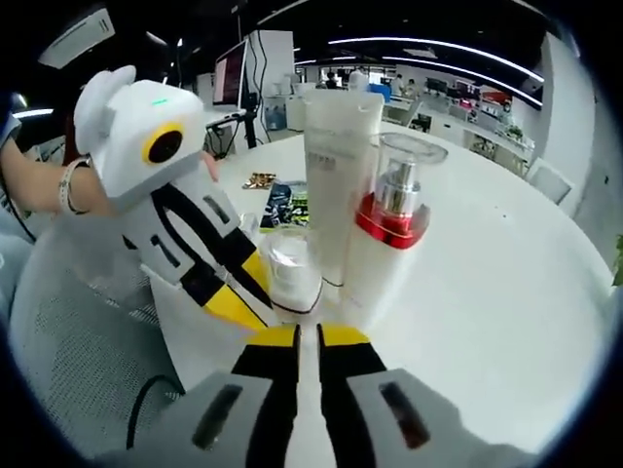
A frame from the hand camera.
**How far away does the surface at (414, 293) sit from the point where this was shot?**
20.2 cm

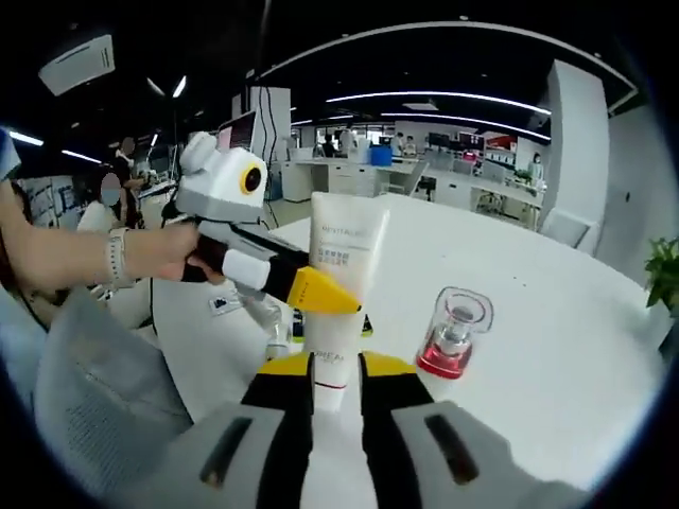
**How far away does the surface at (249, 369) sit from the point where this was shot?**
24.9 cm

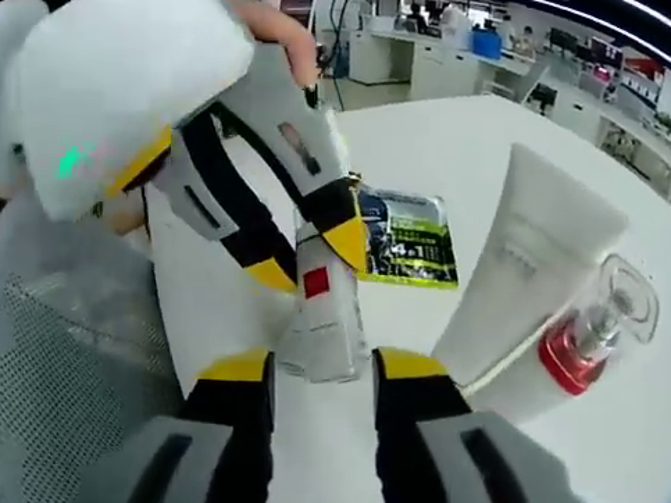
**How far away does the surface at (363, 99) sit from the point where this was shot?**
287.9 cm

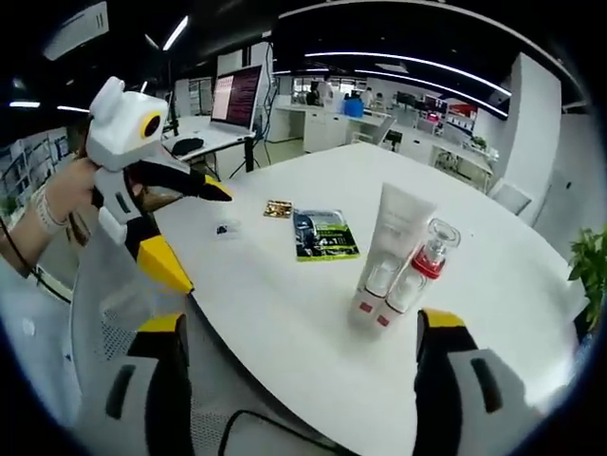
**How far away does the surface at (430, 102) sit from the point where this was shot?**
332.9 cm

